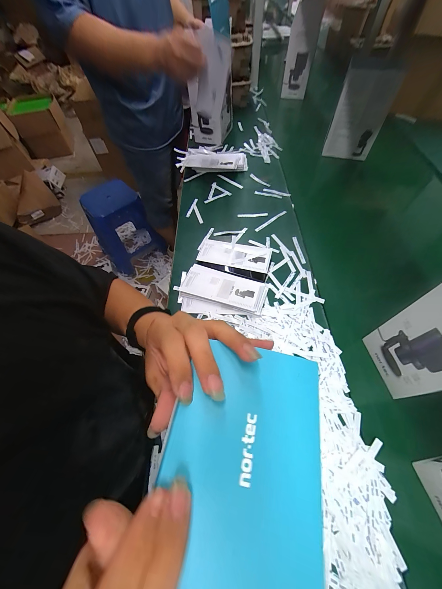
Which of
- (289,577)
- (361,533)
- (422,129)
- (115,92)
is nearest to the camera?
(289,577)

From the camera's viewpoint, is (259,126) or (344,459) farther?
(259,126)

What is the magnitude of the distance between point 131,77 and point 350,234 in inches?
51.79

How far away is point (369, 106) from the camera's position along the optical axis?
71.2 cm

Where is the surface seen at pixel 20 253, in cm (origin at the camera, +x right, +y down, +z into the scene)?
(-22.0, -4.5, 24.0)

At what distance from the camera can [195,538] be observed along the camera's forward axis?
0.13m

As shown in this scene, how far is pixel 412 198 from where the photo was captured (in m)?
1.13

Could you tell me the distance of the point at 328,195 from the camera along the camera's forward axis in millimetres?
1203

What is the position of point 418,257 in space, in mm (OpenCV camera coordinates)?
(1142, -216, 1267)

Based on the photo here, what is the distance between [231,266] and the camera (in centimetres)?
54.8

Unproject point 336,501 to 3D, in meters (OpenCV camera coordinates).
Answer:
(0.167, 0.299, 0.316)

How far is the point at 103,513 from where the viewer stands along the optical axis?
5.11 inches

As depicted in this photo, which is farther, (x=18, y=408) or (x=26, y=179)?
(x=26, y=179)

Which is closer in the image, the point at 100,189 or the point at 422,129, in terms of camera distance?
the point at 422,129

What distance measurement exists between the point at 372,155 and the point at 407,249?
637 mm

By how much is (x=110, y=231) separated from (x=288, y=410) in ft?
4.38

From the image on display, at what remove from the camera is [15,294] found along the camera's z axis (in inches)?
8.39

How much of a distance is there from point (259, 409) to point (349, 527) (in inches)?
12.10

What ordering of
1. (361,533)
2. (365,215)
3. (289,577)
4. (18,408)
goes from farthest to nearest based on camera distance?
(365,215)
(361,533)
(18,408)
(289,577)

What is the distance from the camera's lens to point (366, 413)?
0.47 metres

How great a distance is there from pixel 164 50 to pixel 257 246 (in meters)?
0.52

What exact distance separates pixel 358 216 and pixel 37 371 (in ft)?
4.99

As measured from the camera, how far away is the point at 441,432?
1.254 ft
